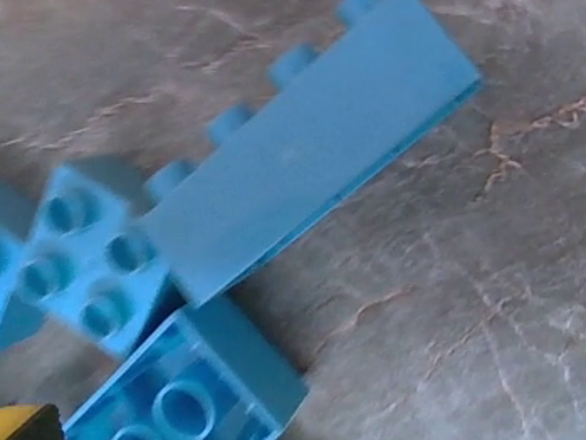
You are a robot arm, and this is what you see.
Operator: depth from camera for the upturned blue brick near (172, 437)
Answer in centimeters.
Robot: 13.8 centimeters
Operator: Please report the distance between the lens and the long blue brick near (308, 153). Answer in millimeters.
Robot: 110 millimeters
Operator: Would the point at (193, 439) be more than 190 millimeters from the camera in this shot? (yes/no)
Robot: no
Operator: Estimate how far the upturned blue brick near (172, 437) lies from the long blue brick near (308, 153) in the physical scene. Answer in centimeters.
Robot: 6.8 centimeters
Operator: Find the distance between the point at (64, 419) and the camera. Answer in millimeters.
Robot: 175 millimeters
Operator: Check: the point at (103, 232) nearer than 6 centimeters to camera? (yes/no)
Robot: no
